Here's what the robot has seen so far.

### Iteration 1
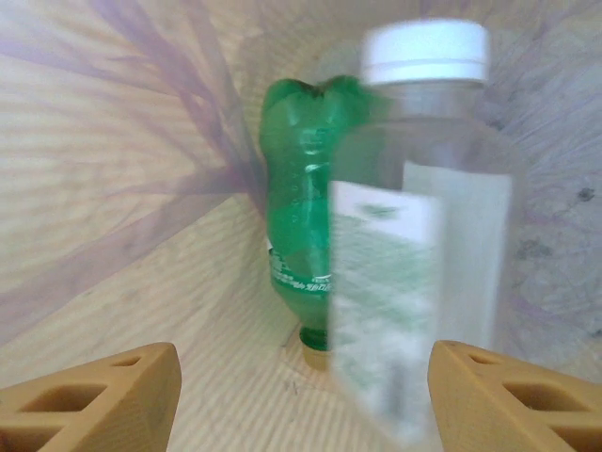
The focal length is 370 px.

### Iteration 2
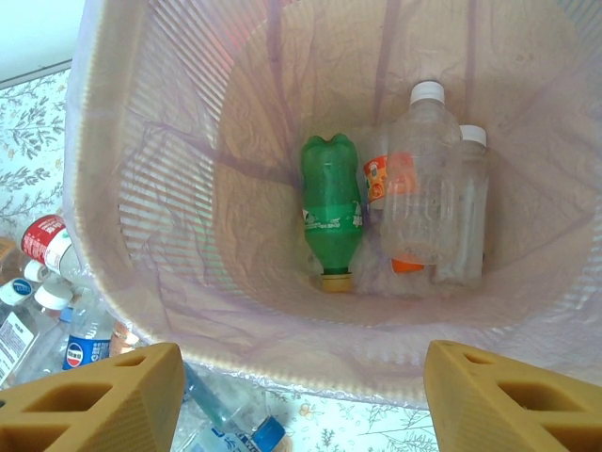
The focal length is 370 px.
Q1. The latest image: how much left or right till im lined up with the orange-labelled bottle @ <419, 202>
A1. right: 10.4cm

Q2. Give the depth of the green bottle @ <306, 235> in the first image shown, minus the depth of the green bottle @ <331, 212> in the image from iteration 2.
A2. -19.3cm

